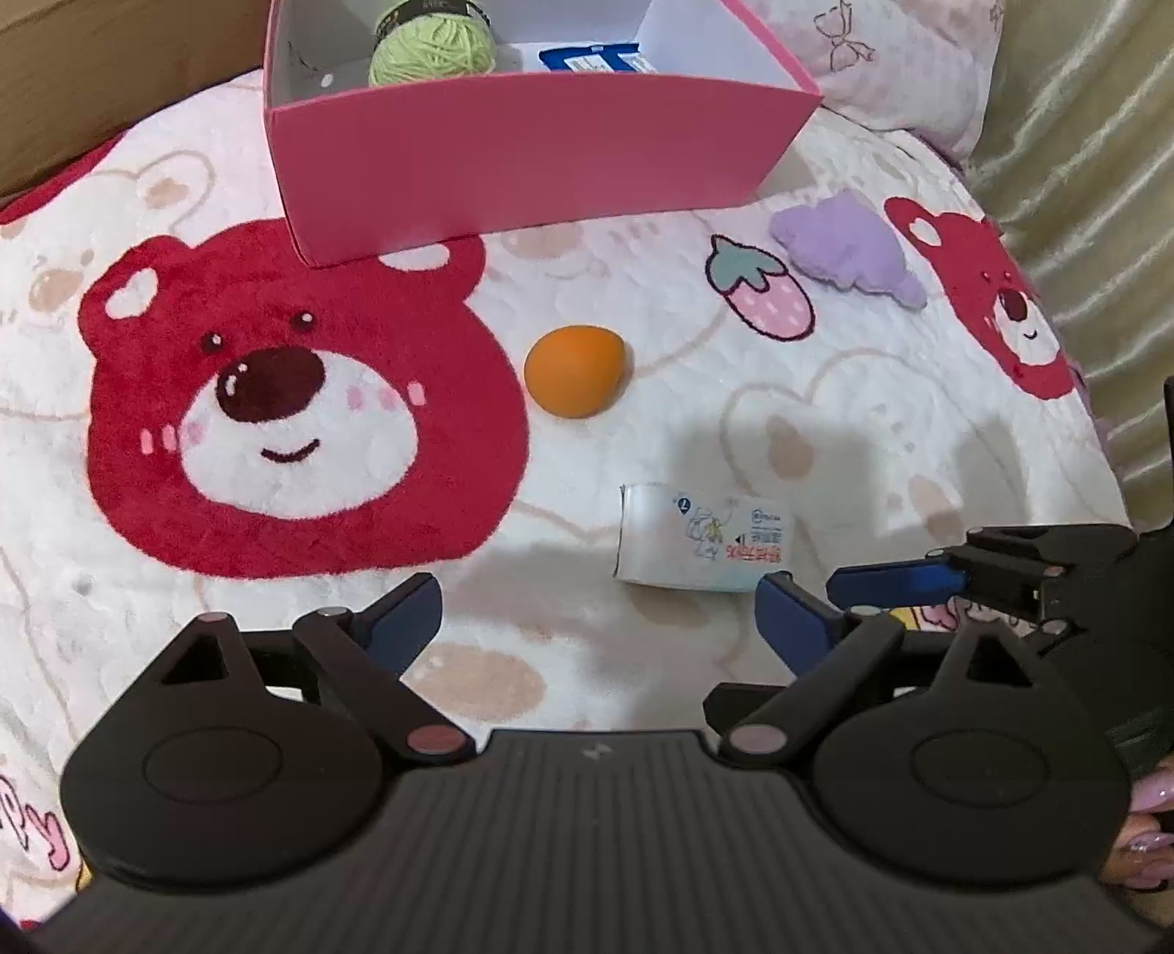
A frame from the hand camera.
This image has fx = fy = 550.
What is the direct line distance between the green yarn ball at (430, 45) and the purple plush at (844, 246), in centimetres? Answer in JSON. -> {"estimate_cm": 27.6}
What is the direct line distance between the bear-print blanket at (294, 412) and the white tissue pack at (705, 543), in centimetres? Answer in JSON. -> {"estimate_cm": 19.0}
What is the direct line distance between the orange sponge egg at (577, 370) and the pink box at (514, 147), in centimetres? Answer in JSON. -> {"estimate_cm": 11.0}
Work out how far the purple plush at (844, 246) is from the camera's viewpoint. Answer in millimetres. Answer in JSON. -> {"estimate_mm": 304}
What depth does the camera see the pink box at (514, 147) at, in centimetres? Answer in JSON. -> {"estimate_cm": 22.3}
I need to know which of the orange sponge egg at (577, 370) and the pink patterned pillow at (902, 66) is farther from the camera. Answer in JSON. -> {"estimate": "pink patterned pillow"}
